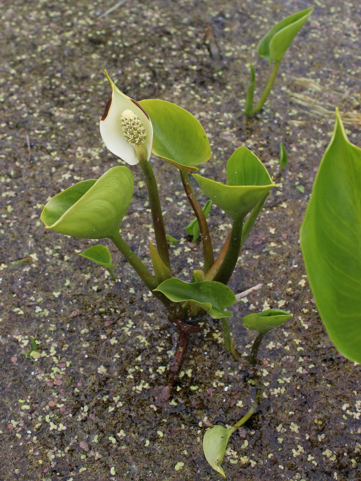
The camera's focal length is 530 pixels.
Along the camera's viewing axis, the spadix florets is 0.275 m out.
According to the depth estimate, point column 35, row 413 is 0.335 m from the camera.
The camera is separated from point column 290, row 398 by 0.339 m.
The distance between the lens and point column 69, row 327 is 0.370 m.
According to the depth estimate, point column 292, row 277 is 0.395 m from the camera.
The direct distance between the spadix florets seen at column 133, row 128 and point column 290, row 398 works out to 0.195 m.
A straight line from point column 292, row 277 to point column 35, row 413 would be 0.201 m long.
